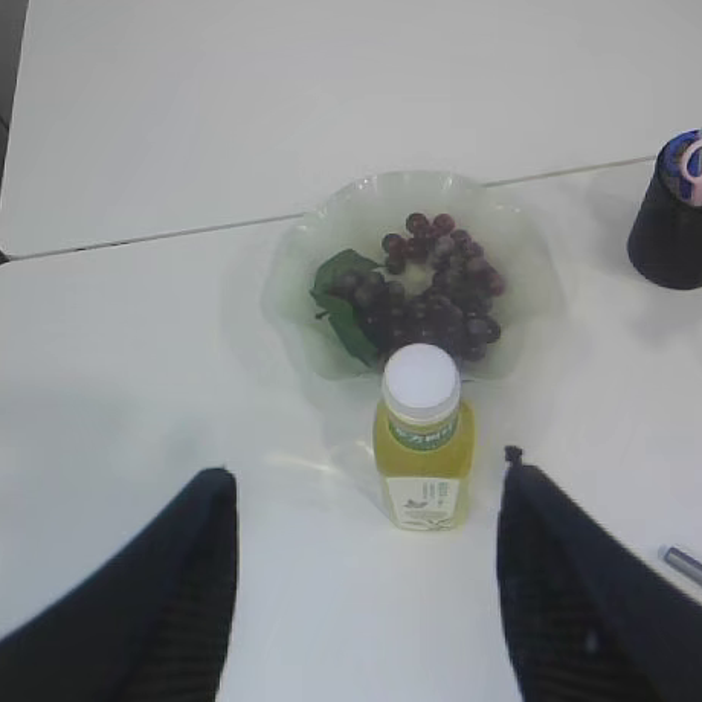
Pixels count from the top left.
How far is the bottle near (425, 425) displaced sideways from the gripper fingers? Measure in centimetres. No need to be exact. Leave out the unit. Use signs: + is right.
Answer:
+3
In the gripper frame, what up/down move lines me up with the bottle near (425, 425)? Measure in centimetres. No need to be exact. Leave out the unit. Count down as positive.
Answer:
+12
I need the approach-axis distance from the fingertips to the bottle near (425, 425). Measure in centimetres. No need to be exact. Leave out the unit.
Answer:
25
